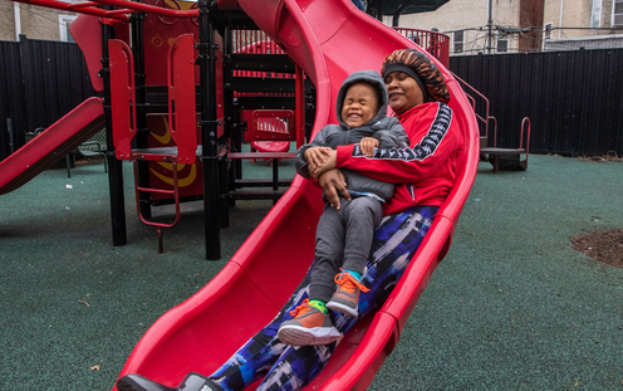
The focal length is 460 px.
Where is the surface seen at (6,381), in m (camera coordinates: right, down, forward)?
(-1.37, 0.84, 2.14)

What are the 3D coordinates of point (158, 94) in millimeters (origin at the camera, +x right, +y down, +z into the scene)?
(-1481, -978, 4577)

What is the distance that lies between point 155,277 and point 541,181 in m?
6.38

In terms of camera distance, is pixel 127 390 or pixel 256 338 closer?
pixel 127 390

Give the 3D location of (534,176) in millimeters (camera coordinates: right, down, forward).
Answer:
(3902, -329, 7970)

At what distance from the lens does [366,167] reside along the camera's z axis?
6.09ft

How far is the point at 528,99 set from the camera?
11.4m

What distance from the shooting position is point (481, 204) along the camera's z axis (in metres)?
5.86

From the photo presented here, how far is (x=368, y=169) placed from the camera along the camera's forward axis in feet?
6.09

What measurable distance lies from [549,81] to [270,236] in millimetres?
11112

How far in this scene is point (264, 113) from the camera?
7.23m

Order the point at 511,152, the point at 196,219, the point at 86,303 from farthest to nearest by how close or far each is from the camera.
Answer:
the point at 511,152 > the point at 196,219 > the point at 86,303

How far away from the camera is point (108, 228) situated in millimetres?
4933

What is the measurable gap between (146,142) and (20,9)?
872 cm

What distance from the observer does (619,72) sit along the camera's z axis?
405 inches

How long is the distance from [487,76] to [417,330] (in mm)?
10800

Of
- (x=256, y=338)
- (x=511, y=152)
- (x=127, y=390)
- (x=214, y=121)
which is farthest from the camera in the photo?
(x=511, y=152)

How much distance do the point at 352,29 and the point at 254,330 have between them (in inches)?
89.4

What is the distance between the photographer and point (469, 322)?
2.64 meters

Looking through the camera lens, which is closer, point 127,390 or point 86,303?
point 127,390

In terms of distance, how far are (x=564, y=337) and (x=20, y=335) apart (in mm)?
2951

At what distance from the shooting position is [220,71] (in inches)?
174

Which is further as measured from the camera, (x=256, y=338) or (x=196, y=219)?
(x=196, y=219)
